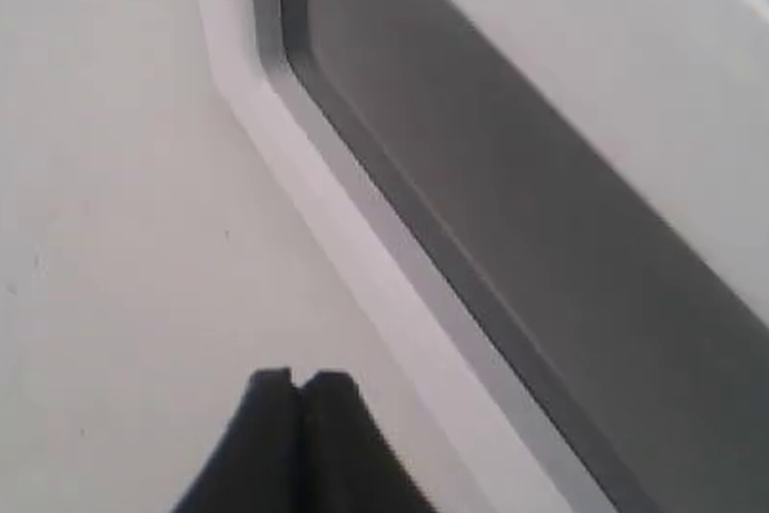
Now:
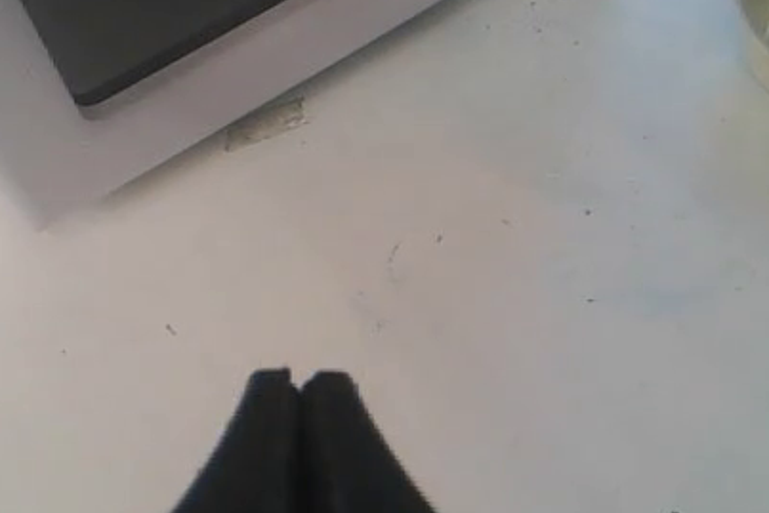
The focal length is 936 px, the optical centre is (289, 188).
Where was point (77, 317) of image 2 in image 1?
[253, 189]
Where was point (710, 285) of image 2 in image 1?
out of view
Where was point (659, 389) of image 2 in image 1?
out of view
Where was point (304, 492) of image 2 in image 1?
on the gripper
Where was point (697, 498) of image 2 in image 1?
out of view
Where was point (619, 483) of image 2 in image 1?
out of view
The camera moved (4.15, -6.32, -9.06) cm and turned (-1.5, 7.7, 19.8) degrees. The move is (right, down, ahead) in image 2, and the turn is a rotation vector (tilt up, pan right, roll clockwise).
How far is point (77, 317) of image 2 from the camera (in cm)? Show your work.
In image 1: (253, 189)
Lens distortion: small
Without the rotation = (253, 189) rotated by (1.5, -7.7, -19.8) degrees = (126, 199)
Disparity in y = 199 - 317 = -118 px
Pixels from centre = 199 - 188 = 11 px
Depth = (focal length * move down - pixels from centre * move ahead) / disparity = (936 * (-6.32) - 11 * (-9.06)) / (-118) = (-5915.52 - (-99.66)) / (-118) = -5815.86 / (-118) = 49.3 cm
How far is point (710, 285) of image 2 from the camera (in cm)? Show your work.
In image 1: out of view, so can't triangulate
Estimated depth ~ 45.8 cm
